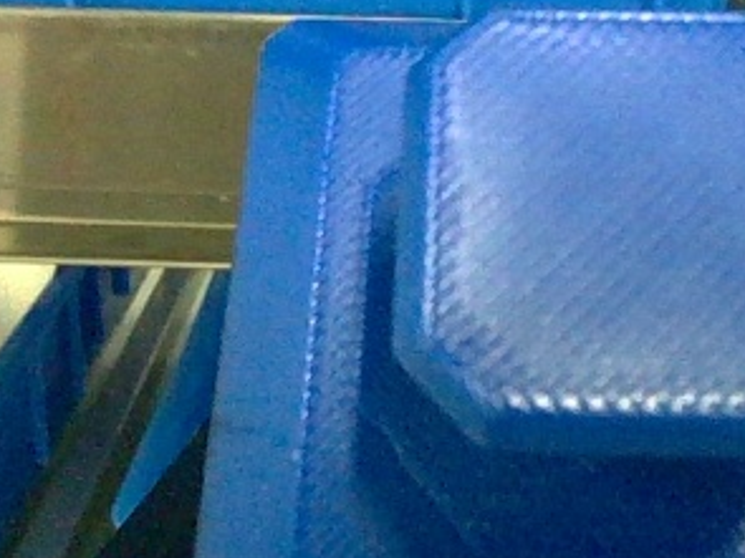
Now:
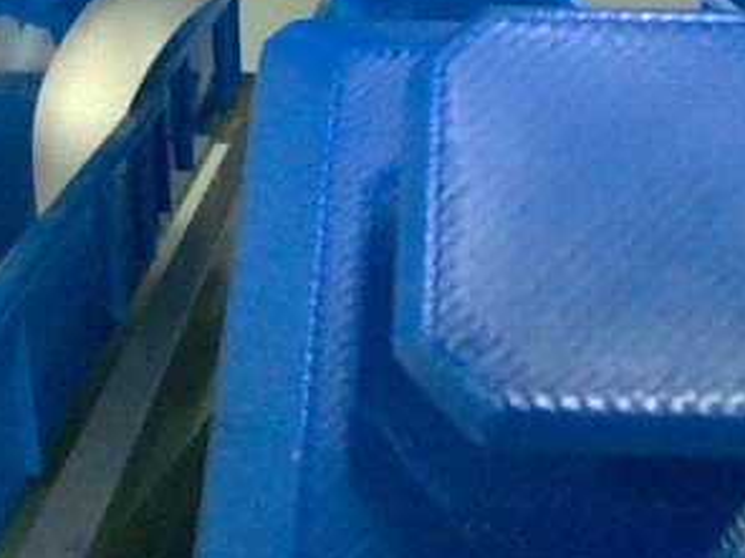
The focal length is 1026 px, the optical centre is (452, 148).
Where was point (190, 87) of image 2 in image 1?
hidden
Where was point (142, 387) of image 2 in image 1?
[56, 543]
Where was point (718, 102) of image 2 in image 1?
moved
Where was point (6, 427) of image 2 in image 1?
out of view
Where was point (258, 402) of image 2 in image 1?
on the gripper
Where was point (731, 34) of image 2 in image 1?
on the gripper
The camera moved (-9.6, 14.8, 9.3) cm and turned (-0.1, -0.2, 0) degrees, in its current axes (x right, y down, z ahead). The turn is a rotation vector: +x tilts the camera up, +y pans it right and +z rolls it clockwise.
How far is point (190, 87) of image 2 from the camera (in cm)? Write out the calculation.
Match in image 1: hidden, so can't triangulate
Depth by eye ≈ 107.6 cm
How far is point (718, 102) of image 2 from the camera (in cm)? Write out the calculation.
Match in image 1: it moved, so can't triangulate
Depth by eye ≈ 6.4 cm
